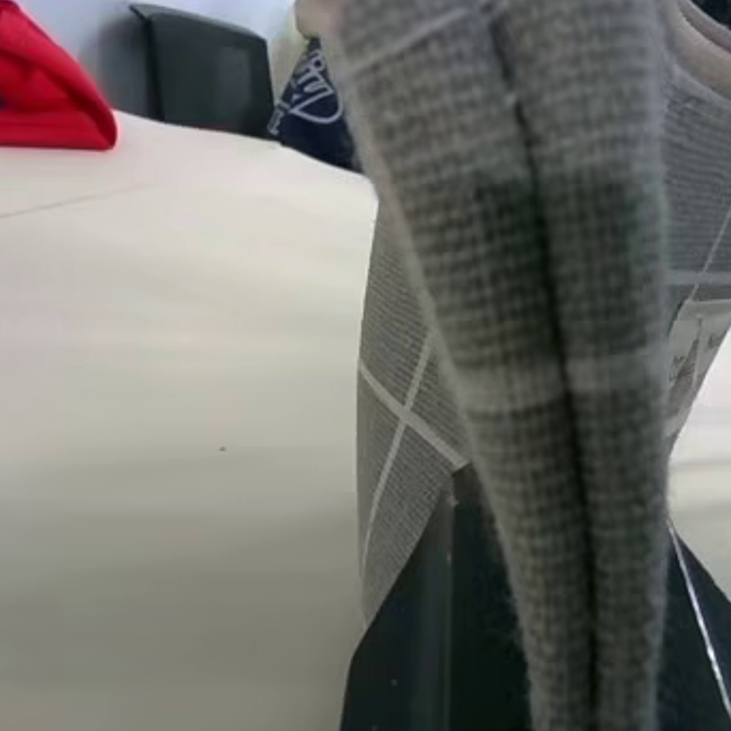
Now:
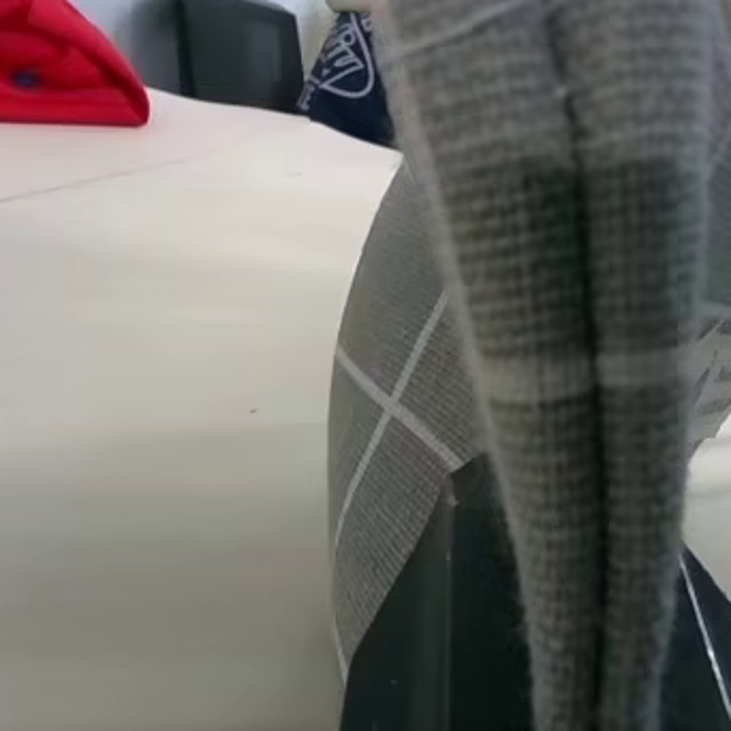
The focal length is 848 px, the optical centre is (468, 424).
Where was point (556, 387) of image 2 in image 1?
[526, 396]
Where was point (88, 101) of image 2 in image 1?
[54, 124]
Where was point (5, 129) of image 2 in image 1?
out of view
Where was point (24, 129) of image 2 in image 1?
out of view
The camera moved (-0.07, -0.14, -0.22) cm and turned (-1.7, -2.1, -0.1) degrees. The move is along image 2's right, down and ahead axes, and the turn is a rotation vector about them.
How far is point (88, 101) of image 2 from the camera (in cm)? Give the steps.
Same point in image 1: (54, 124)
Lens distortion: small
Without the rotation = (54, 124) rotated by (1.7, 2.1, 0.1) degrees = (88, 100)
Disparity in y = 100 − 101 = -1 px, too small to triangulate
Depth by eye ≈ 57.7 cm
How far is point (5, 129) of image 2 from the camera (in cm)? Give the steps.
Same point in image 1: out of view, so can't triangulate
Depth by eye ≈ 53.0 cm
